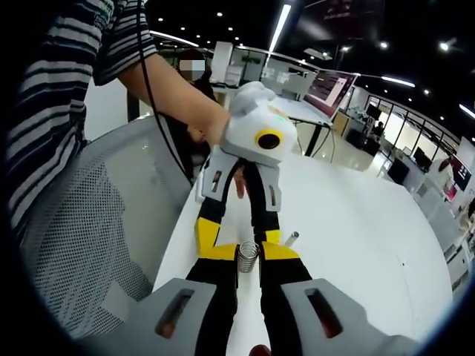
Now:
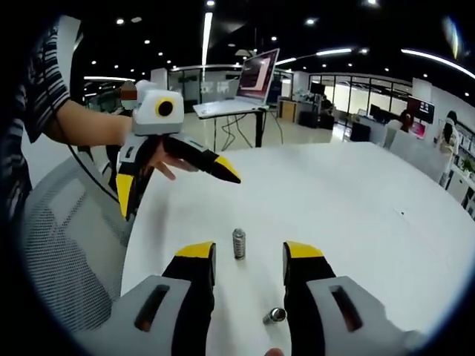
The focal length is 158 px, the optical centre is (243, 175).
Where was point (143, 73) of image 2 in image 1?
[208, 42]
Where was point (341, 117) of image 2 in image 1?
[386, 148]
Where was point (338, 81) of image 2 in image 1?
[394, 110]
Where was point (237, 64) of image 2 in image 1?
[304, 61]
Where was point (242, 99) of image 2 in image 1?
[310, 107]
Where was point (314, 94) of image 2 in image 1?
[368, 116]
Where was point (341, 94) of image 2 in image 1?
[393, 125]
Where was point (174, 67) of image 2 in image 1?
[241, 45]
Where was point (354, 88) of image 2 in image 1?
[407, 124]
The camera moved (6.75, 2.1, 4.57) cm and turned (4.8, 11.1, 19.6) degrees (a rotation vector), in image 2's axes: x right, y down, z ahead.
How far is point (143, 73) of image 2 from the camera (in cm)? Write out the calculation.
In image 1: (208, 42)
Lens distortion: too large to triangulate
Depth by eye ≈ 399.4 cm
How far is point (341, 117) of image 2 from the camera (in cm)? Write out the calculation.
In image 1: (386, 148)
Lens distortion: too large to triangulate
Depth by eye ≈ 452.3 cm
